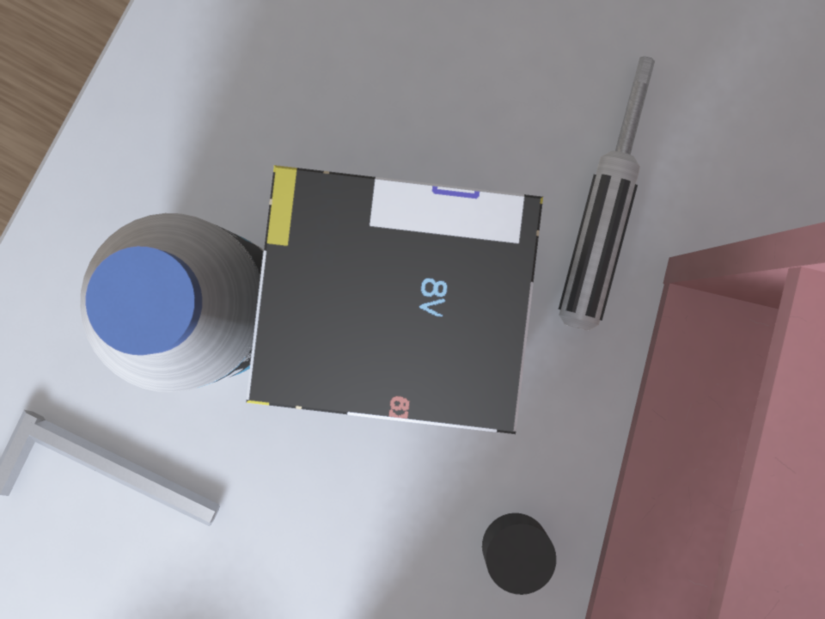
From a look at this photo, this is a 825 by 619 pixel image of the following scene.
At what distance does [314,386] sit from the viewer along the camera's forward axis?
0.350 metres

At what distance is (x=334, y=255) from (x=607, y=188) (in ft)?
0.475

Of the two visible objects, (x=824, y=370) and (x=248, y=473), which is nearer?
(x=824, y=370)

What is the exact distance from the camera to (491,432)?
1.546ft

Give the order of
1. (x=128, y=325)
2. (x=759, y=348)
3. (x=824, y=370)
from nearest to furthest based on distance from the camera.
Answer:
(x=824, y=370), (x=128, y=325), (x=759, y=348)

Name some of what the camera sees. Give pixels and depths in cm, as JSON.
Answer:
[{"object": "box", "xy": [394, 299], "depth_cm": 35.1}, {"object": "bottle", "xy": [173, 302], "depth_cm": 33.6}]

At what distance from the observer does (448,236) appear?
351 mm

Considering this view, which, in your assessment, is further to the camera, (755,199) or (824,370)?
(755,199)

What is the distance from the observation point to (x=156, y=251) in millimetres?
336

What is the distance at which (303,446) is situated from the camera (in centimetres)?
47.1

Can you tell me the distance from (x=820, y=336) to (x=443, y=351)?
10.4 cm

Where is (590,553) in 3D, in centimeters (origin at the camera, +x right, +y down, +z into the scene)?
(6.9, 9.4, 47.1)

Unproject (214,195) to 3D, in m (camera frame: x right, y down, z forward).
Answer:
(-0.076, -0.044, 0.471)

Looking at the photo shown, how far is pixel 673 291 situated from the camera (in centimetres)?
46.1

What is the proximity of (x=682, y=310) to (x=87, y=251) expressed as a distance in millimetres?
229

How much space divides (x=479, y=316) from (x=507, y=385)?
0.021 m

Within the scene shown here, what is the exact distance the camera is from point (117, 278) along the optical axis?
336 millimetres

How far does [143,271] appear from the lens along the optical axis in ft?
1.101
